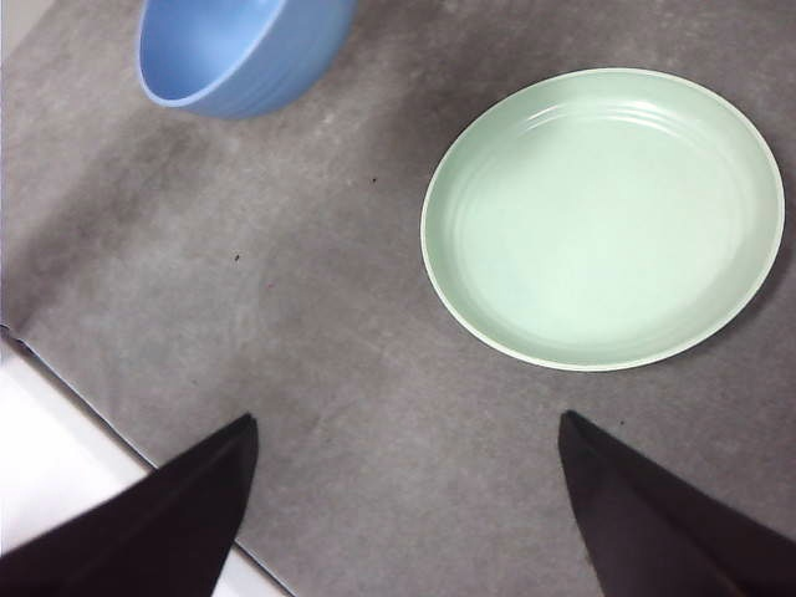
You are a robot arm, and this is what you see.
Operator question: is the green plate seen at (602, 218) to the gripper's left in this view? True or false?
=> false
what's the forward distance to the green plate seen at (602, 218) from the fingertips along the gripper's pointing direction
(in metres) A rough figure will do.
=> 0.23 m
